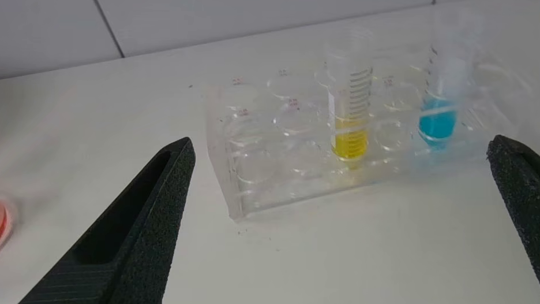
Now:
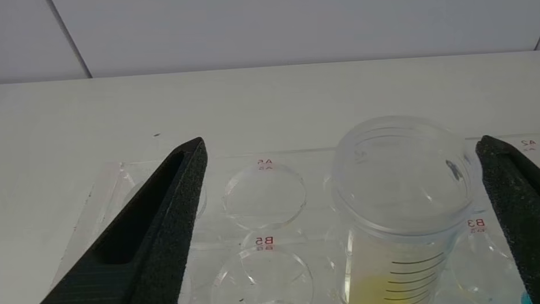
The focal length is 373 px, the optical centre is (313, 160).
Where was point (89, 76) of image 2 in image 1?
[122, 56]
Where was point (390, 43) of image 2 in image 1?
[335, 8]
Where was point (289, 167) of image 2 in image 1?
[283, 93]
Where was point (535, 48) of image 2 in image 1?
[432, 2]
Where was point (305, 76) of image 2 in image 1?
[280, 38]
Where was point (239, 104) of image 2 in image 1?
[240, 61]
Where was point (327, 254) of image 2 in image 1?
[317, 133]
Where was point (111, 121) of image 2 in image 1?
[153, 82]
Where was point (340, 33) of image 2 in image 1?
[300, 5]
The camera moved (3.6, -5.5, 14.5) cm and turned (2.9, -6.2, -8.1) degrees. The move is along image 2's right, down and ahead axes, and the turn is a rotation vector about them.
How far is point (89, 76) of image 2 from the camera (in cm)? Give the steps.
In image 1: (122, 56)
Lens distortion: small
Corrected for the turn = (122, 56) rotated by (-2.9, 6.2, 8.1) degrees = (187, 59)
Disparity in x = 187 - 89 = 98 px
Pixels from centre = 187 - 313 = -126 px
Depth = (focal length * move right - pixels from centre * move ahead) / disparity = (373 * 3.6 - (-126) * 14.5) / 98 = (1342.8 - (-1827)) / 98 = 3169.8 / 98 = 32.3 cm
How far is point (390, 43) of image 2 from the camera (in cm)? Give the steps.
In image 1: (335, 8)
Lens distortion: small
Corrected for the turn = (335, 8) rotated by (-2.9, 6.2, 8.1) degrees = (395, 35)
Disparity in y = 35 - 43 = -8 px, too small to triangulate
Depth by eye ~ 31.9 cm
